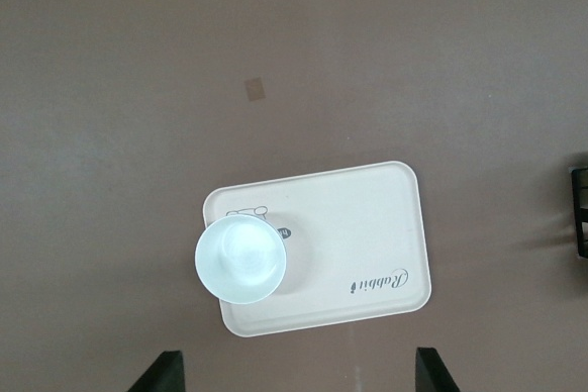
The range from the camera to the white cup at x=240, y=259 is 22 inches.
Relative to the gripper, the white cup at x=240, y=259 is on the left.
